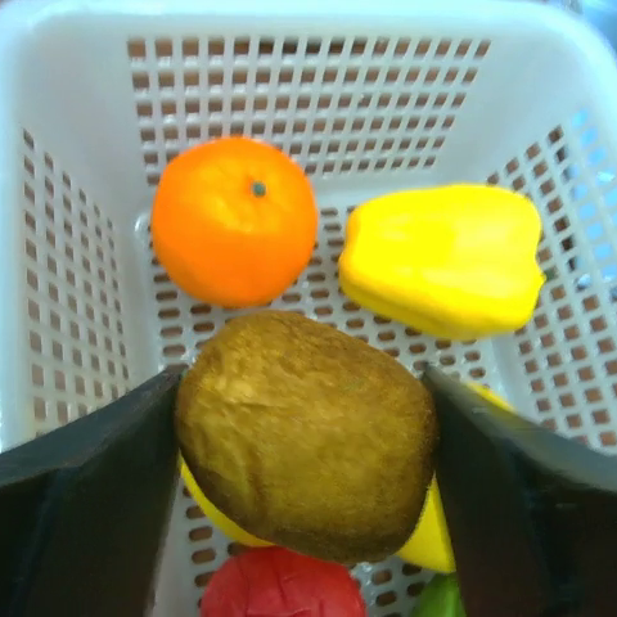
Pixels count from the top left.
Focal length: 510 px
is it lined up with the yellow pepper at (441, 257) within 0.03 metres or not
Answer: No.
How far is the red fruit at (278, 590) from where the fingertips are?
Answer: 87 millimetres.
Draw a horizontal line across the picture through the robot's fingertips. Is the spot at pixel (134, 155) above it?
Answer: Yes.
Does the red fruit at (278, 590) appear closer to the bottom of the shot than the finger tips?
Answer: Yes.
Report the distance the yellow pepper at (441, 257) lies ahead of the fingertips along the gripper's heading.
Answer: 85 millimetres.
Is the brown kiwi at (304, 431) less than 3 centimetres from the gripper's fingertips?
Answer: No.
